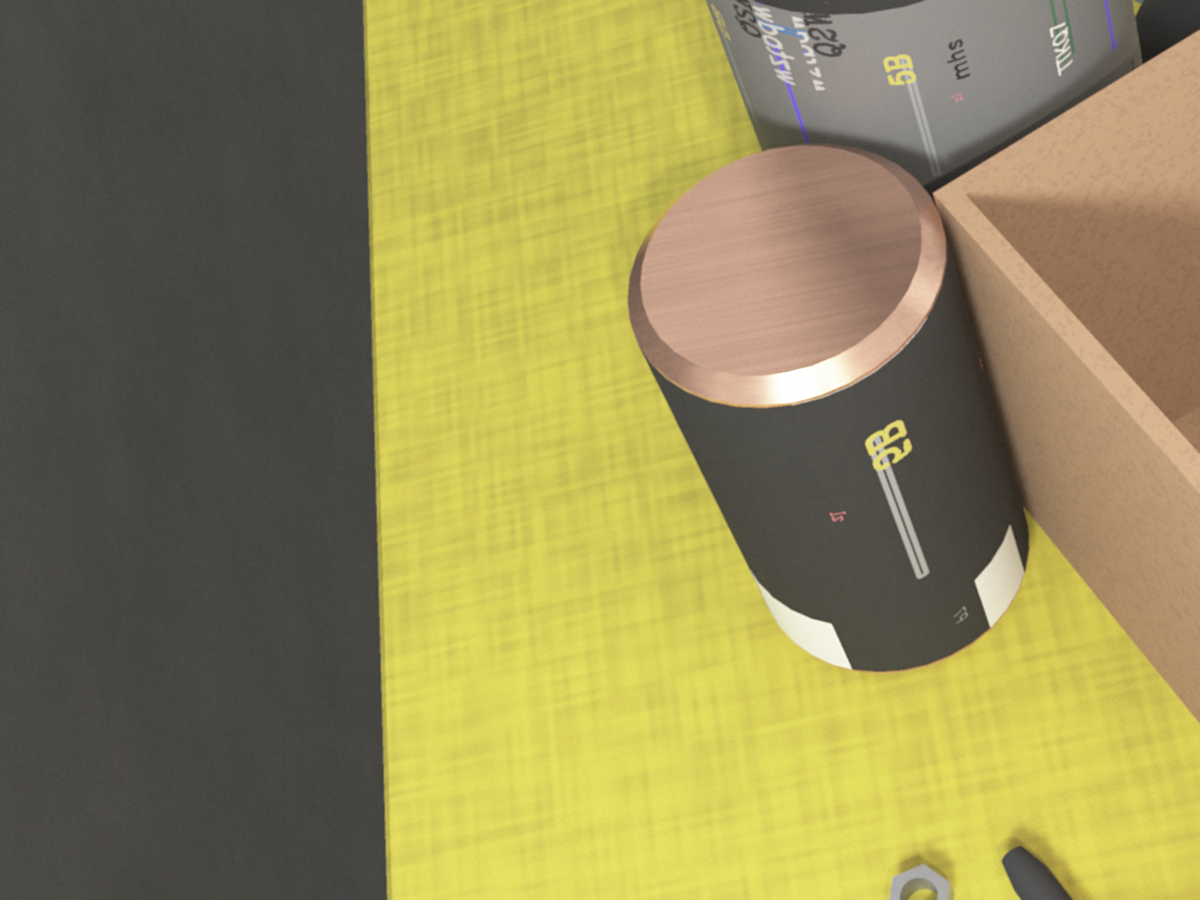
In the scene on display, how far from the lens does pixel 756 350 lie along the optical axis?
1.409 ft

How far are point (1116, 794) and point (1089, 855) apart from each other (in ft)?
0.05

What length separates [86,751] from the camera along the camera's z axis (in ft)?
2.45

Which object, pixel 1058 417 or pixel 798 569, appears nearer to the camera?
pixel 1058 417

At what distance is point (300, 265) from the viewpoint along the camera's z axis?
1.10 meters

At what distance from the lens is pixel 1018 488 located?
52.8 centimetres

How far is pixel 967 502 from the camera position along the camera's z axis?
0.47 m

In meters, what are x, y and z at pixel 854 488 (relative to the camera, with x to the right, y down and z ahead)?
(0.052, 0.008, 0.451)

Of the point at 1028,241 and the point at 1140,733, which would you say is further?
the point at 1140,733

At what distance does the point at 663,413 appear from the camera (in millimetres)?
583

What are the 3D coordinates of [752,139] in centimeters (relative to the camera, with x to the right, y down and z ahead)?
(4.4, -8.9, 62.7)

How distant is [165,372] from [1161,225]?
51.9 cm

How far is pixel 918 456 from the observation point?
45.1cm

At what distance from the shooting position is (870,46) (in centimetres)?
43.2

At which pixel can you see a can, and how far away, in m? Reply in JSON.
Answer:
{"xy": [836, 402], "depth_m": 0.427}

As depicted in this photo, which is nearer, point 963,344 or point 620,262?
point 963,344

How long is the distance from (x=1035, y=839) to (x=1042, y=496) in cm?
7.9

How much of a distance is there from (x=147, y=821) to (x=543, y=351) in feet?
0.91
